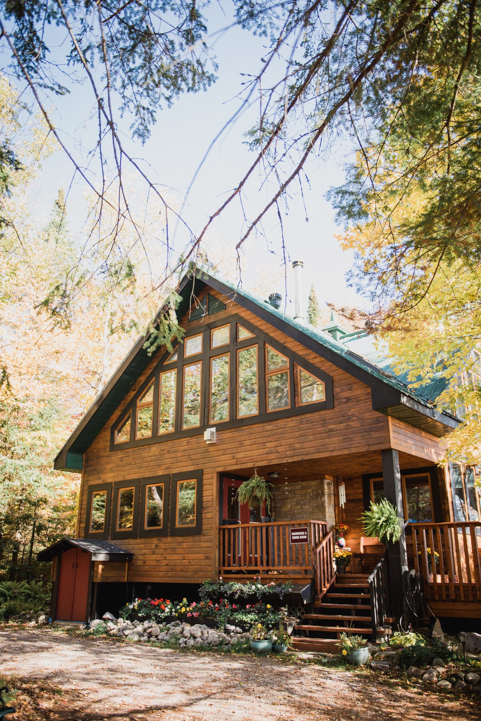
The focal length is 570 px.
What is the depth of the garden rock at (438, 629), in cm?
847.7
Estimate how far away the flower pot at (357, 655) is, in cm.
758.6
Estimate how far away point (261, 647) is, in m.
8.758
